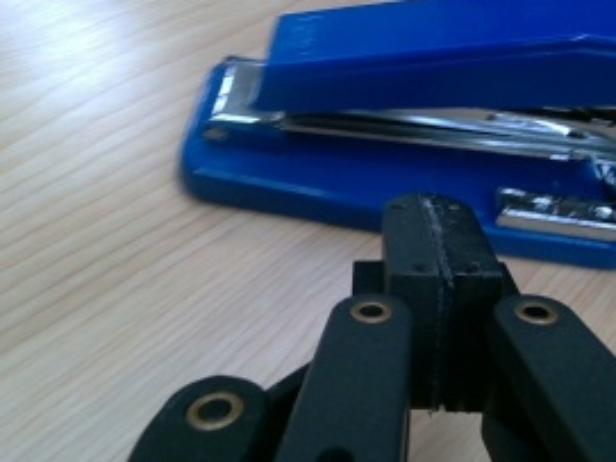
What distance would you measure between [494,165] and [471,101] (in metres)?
0.031

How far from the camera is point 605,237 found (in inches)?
4.93

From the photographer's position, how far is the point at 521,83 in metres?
0.104

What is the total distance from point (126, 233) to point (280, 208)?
3.9 centimetres

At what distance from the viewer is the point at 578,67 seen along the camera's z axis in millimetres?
99

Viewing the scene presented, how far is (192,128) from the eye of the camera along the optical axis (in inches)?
5.36

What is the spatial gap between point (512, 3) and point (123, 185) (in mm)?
108

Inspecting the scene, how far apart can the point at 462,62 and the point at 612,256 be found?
0.071 meters

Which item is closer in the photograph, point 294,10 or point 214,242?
point 214,242

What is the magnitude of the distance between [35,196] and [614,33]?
0.471 ft

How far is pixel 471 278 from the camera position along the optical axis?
0.061 meters

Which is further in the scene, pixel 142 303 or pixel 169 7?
pixel 169 7

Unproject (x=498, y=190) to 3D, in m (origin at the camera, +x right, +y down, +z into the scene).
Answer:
(0.051, -0.011, 0.127)

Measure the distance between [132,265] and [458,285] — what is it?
3.51 inches

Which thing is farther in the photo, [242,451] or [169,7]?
[169,7]

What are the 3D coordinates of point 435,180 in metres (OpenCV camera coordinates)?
(0.035, -0.014, 0.132)

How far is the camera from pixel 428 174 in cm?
13.3

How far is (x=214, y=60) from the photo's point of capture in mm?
172

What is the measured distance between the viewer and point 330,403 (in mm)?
41

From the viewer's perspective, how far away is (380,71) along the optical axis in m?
0.109

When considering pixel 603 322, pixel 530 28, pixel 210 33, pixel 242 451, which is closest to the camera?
pixel 242 451

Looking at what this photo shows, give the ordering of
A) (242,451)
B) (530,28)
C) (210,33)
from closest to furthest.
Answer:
(242,451)
(530,28)
(210,33)

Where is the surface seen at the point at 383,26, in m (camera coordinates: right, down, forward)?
(0.018, -0.048, 0.114)
